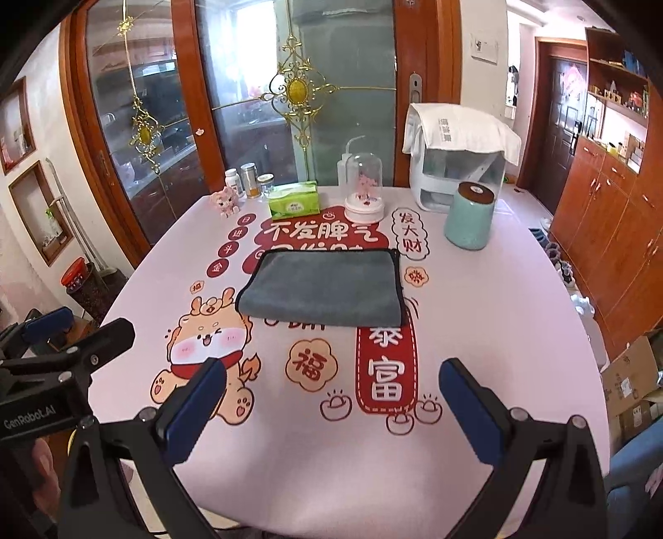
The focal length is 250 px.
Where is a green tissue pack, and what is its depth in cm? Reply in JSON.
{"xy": [289, 201], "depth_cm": 63.3}
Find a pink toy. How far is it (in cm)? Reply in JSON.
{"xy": [226, 199], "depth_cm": 68.5}
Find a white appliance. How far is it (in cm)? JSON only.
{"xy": [454, 144], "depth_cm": 47.5}
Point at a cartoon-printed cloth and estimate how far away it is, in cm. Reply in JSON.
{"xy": [332, 433], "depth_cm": 30.3}
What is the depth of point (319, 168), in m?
0.81
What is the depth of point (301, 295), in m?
0.46
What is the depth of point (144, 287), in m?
0.53
